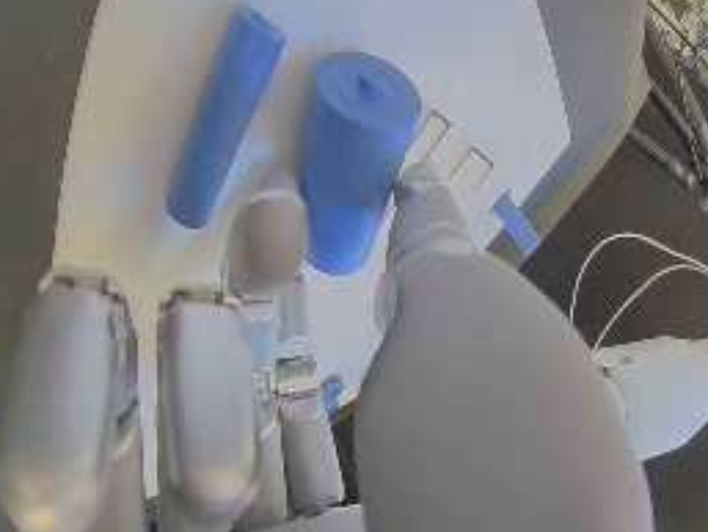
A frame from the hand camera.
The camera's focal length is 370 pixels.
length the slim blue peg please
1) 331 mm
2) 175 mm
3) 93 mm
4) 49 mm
4
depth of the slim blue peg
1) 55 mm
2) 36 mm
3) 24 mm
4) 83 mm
4
